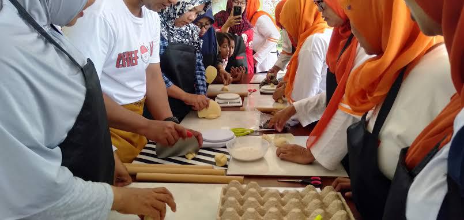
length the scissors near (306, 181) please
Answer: I make the scissors near (306, 181) about 0.17 meters.
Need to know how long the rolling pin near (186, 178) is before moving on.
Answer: Roughly 0.41 meters at its longest.
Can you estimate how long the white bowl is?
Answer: 0.18 meters or so.
